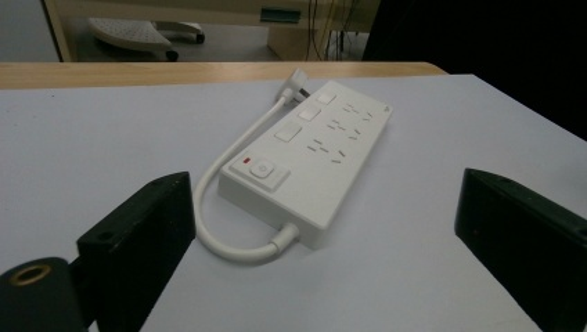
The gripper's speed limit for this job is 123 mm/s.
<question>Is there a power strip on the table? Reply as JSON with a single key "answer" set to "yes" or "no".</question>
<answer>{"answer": "yes"}</answer>
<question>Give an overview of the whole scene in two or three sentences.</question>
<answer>A white power strip with several sockets and switches rests on a pale tabletop, its thick white cord curving around one side. Black gripper fingers come in from the left and right edges. Behind the table's wood-toned edge are other furniture and part of a pale wheeled base on the floor.</answer>
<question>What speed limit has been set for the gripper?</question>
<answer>123 mm/s</answer>
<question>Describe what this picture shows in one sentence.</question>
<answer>A white power strip with its cord looped beside it lies on a pale tabletop, between two dark gripper fingers.</answer>
<question>checking depth order, the plug located at (294, 94) or the spot at pixel (18, 180) nearer the camera?</question>
<answer>The spot at pixel (18, 180).</answer>
